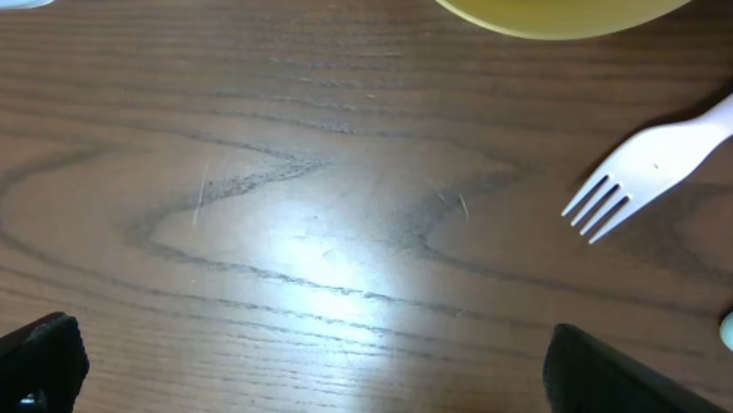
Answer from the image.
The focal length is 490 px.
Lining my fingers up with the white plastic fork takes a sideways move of 13.5 centimetres to the right.
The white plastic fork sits 18.5 centimetres from the camera.
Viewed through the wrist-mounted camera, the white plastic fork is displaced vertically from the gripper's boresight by 0.2 centimetres up.
